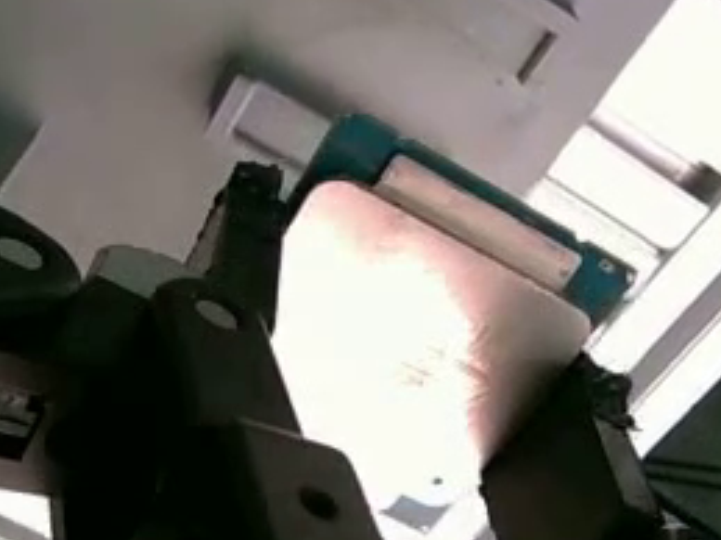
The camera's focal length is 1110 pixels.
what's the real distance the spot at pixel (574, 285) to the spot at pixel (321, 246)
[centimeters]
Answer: 3.3 cm
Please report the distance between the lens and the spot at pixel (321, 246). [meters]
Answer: 0.137 m
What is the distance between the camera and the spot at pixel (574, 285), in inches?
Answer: 5.6 in
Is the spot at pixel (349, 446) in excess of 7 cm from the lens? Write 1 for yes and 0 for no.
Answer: 1
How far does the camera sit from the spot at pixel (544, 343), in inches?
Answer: 5.7 in
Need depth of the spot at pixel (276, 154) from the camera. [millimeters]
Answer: 256 mm
